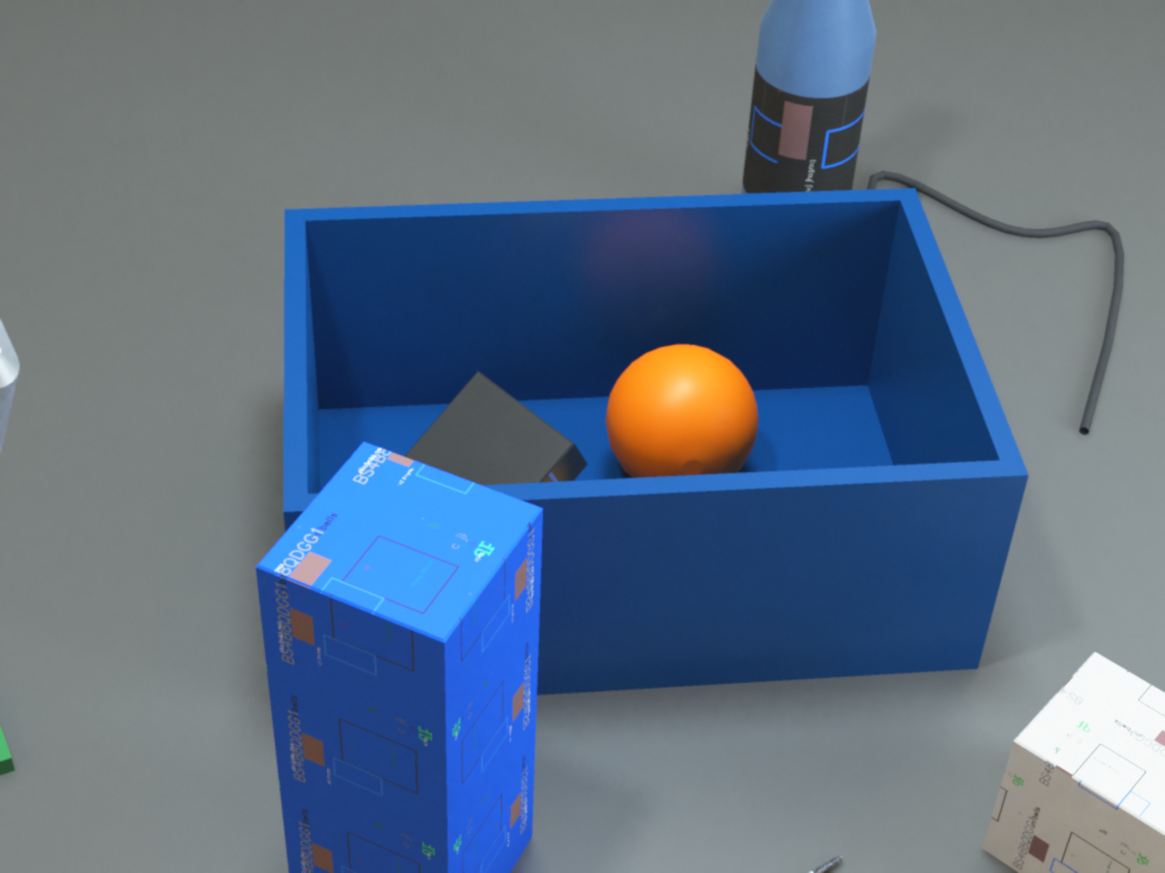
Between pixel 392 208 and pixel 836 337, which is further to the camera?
pixel 836 337

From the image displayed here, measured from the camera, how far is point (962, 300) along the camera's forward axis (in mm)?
1080

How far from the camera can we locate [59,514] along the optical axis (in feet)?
3.063

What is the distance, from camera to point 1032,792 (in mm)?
772

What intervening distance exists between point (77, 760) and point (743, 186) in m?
0.480

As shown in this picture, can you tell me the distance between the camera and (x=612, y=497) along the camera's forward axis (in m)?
0.785

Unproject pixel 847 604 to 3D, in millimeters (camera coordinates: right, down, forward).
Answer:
(113, 72, 845)

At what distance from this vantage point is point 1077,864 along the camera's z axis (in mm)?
776

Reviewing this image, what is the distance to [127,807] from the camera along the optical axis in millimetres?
811

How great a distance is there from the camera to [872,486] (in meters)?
0.797

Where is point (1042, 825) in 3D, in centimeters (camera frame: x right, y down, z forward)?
(18.1, 15.3, 77.8)

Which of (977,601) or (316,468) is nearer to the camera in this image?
(977,601)

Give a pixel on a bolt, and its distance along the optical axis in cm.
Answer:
[827, 864], 79.8 cm

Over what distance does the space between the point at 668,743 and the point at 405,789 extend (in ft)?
0.591

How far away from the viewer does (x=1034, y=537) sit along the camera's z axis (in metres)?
0.946

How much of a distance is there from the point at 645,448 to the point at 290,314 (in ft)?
0.573

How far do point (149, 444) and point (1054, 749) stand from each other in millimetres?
463

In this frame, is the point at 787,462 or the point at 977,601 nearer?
the point at 977,601
